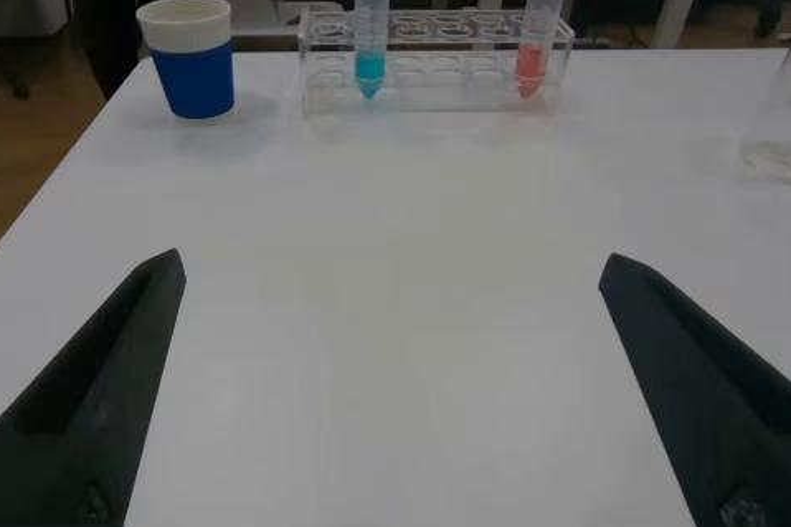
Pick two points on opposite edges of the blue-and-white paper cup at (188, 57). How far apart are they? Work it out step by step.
Physical size ≈ 6.4 cm
Edge pixels: (152, 59), (230, 56)
Size in pixels = √((230 − 152)² + (59 − 56)²) = 78 px
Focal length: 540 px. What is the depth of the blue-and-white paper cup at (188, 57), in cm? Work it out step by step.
Depth = focal length × physical size ÷ size in pixels = 540 × 6.4 ÷ 78 = 44.3 cm
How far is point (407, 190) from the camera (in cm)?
40.7
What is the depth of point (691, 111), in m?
0.508
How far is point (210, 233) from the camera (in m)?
0.369
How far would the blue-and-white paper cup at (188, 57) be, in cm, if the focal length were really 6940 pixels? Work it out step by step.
Depth = focal length × physical size ÷ size in pixels = 6940 × 6.4 ÷ 78 = 569.4 cm
